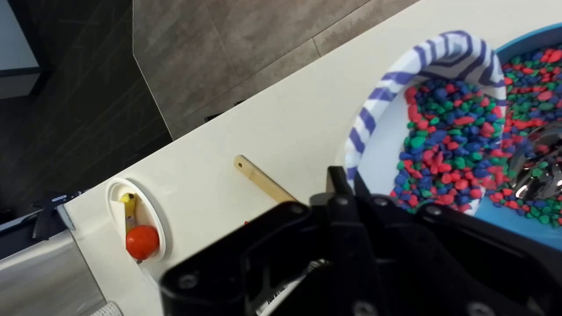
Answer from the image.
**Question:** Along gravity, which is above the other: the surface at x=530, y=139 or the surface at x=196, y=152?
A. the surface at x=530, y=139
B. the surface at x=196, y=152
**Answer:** A

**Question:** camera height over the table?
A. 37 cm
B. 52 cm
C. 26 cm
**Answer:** A

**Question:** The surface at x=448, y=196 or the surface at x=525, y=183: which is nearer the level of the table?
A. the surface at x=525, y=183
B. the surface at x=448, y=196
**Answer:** A

